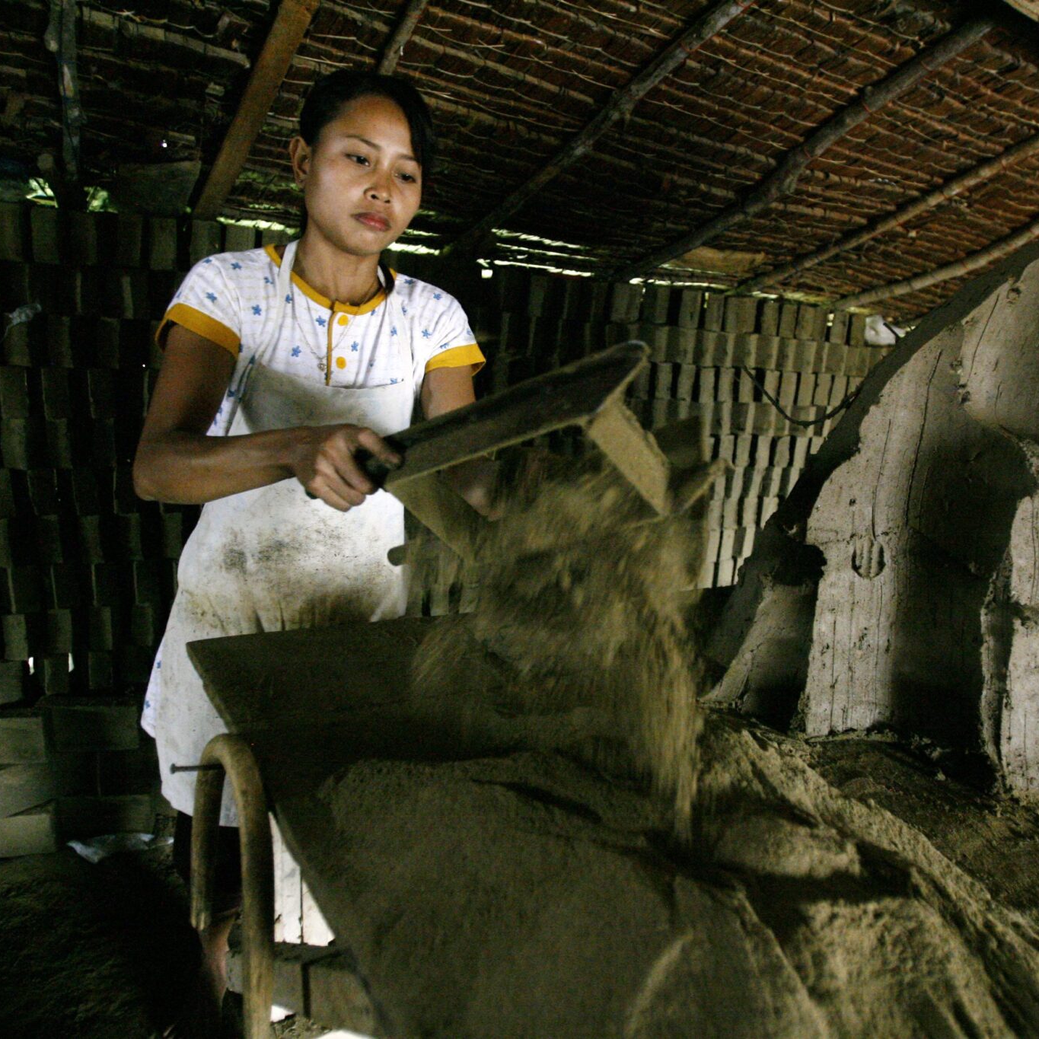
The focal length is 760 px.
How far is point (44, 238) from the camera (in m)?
2.547
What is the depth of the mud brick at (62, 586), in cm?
278.1
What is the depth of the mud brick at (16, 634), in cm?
277.3
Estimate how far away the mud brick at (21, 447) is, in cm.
264.3
